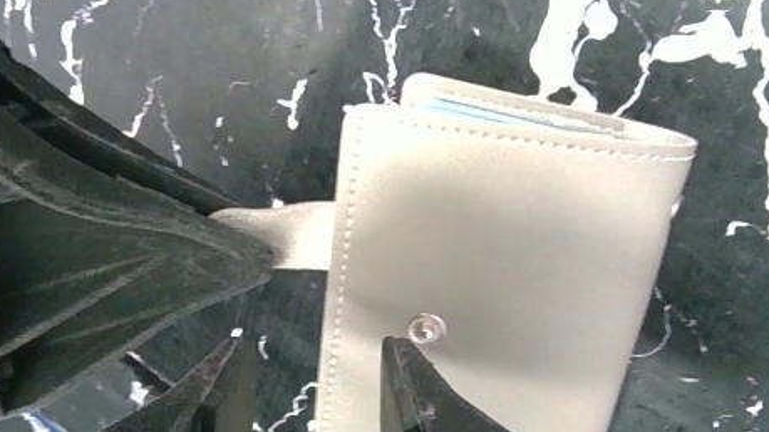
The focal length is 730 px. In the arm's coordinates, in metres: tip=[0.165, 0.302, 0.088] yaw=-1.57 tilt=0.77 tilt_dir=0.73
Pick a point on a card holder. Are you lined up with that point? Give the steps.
Card holder: at (505, 191)
Where the gripper would land if lowered straight down: (388, 305)
Offset right in the image ≈ 0.023 m
Offset up in the image ≈ 0.029 m
Image right, in the arm's axes = (cos(yaw), sin(yaw)) = (cos(-1.57), sin(-1.57)) = (0.001, -1.000)
Image up, in the arm's axes = (-sin(yaw), cos(yaw)) = (1.000, 0.001)
Move = offset right × image right + offset up × image up = 0.023 × (0.001, -1.000) + 0.029 × (1.000, 0.001) = (0.029, -0.023) m
New position = tip + move = (0.165, 0.302) + (0.029, -0.023) = (0.194, 0.279) m
Distance to move = √(0.029² + (-0.023)²) = 0.037 m
Lined up (within 0.02 m)? 0.037 ≥ 0.02, so no
